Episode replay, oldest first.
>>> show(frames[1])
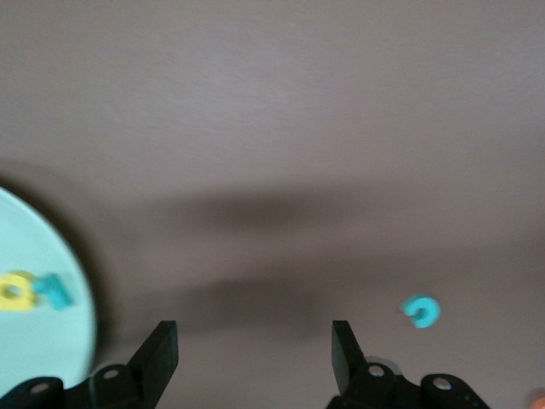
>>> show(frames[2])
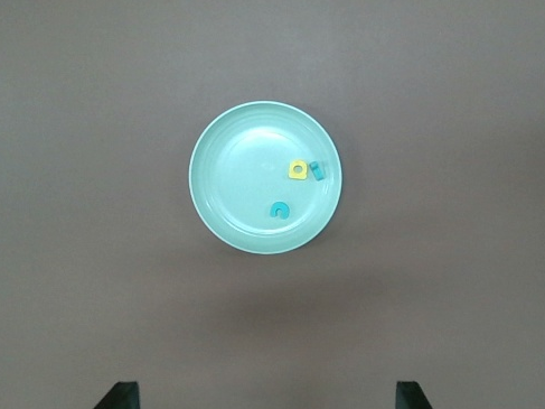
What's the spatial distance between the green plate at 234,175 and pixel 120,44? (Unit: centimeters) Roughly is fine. Close to 22 cm.
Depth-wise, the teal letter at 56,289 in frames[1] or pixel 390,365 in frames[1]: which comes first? The teal letter at 56,289 in frames[1] sits closer.
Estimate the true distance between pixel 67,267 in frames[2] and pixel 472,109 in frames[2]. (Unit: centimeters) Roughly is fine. It's about 59 cm.
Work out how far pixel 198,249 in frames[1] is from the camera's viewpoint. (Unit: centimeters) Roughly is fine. 23 cm or so.
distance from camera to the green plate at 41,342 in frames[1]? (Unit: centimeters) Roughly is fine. Around 22 cm.
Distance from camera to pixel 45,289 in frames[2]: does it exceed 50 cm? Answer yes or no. yes
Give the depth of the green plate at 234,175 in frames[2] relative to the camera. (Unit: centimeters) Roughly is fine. Around 58 cm.
